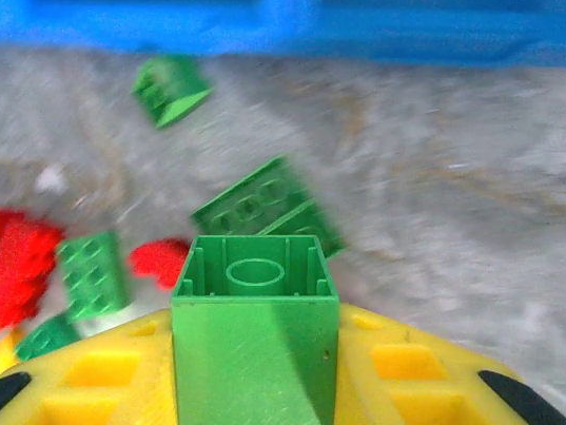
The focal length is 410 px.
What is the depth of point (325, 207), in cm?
24.7
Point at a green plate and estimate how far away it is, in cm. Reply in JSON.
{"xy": [269, 206], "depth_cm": 23.1}
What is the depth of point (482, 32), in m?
0.188
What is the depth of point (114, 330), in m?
0.080
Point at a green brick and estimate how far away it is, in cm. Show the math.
Location: (254, 330)
Edge pixels: (172, 329), (337, 329)
Size in the image = 337 − 172 = 165 px
True size ≈ 3.2 cm
Depth = focal length × true size ÷ size in the image = 410 × 3.2 ÷ 165 = 8.0 cm
